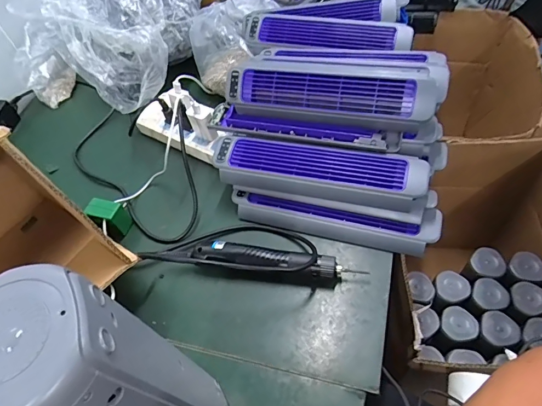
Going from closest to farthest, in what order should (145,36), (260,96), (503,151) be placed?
(260,96)
(145,36)
(503,151)

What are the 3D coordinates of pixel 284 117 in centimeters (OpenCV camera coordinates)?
(2.1, -12.8, 57.5)

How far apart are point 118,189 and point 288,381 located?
429mm

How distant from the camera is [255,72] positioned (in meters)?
0.580

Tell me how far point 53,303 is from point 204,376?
252mm

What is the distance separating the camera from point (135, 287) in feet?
1.797

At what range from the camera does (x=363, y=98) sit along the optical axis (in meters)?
0.530

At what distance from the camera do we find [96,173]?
704 millimetres

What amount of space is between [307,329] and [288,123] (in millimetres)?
292

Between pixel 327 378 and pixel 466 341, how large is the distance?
1.777 feet

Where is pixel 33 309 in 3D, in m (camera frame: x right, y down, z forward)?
(-0.125, 0.056, 0.203)

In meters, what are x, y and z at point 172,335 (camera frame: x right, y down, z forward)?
(-0.129, 0.175, 0.509)

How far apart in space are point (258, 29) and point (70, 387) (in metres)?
0.693

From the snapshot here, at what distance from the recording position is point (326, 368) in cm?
45.9

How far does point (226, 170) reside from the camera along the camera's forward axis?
0.568 m

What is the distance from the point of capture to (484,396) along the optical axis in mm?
299

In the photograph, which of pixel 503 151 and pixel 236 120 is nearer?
pixel 236 120

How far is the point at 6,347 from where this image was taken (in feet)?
0.641

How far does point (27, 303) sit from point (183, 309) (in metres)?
0.340

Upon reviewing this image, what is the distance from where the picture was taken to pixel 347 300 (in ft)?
1.641

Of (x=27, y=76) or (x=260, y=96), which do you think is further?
(x=27, y=76)

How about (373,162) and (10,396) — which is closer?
(10,396)

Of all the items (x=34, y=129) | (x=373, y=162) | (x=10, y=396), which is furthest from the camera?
(x=34, y=129)
